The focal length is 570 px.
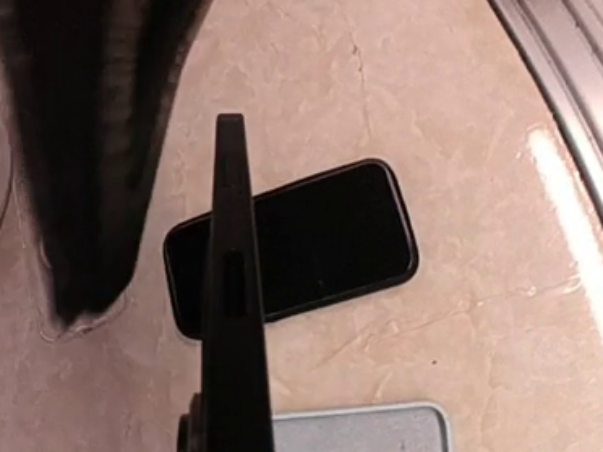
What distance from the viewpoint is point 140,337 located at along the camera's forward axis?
0.358 m

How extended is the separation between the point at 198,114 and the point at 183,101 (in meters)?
0.018

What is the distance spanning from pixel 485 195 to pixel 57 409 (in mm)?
315

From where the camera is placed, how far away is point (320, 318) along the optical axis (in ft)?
1.079

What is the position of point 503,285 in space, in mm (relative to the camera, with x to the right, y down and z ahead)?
(112, 32, 304)

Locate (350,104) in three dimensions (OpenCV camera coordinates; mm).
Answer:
(32, -78, 363)

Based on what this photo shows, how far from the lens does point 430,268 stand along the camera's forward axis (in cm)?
31.9

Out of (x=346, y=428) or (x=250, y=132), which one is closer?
(x=346, y=428)

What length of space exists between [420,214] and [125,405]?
222 millimetres

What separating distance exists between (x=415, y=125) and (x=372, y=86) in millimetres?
40

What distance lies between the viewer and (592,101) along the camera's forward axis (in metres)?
0.315

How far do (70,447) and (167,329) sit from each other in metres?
0.112

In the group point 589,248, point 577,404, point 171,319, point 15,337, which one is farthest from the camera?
point 15,337

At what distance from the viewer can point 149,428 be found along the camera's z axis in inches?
13.32

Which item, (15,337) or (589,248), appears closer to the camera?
(589,248)

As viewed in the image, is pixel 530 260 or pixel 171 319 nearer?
pixel 530 260

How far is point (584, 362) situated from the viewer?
0.279m

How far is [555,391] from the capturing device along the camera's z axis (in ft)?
0.916

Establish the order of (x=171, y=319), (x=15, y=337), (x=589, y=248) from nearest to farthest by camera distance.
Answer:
(x=589, y=248) < (x=171, y=319) < (x=15, y=337)

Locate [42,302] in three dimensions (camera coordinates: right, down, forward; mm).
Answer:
(-190, 55, 391)

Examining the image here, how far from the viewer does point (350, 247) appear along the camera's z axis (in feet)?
1.069

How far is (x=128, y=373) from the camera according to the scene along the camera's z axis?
1.160 feet

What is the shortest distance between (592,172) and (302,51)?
0.675 ft
